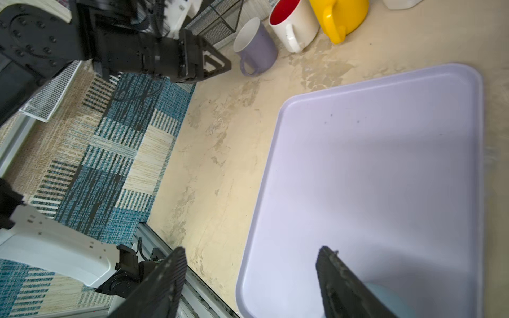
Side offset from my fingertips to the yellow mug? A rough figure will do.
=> 6 in to the right.
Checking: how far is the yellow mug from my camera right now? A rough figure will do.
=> About 12 in.
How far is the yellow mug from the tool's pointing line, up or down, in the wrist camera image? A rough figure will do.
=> 6 in up.
